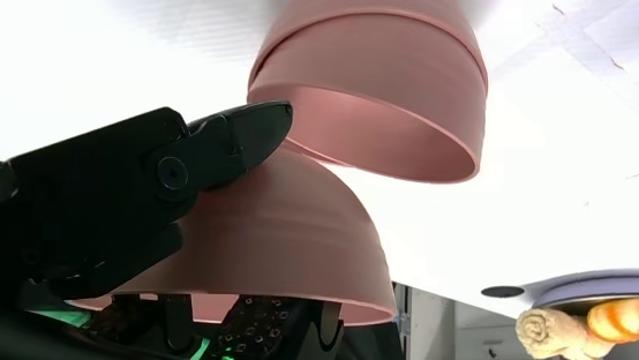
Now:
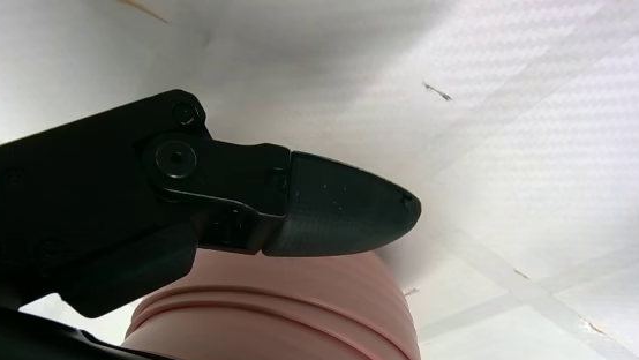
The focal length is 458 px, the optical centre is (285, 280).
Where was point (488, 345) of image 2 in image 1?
[519, 99]
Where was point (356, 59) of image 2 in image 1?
out of view
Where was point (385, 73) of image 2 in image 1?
out of view
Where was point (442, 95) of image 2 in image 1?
out of view
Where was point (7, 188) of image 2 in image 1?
on the gripper
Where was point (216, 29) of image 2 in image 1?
out of view
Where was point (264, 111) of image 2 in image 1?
out of view
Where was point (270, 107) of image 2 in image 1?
out of view
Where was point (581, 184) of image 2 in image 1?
out of view
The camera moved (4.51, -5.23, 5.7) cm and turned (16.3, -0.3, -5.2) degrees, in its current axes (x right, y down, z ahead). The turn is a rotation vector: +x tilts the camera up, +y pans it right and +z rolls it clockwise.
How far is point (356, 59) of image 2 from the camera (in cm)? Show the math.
Same point in image 1: out of view, so can't triangulate
Depth ≈ 13.9 cm
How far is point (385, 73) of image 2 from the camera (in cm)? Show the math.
Same point in image 1: out of view, so can't triangulate
Depth ≈ 14.1 cm
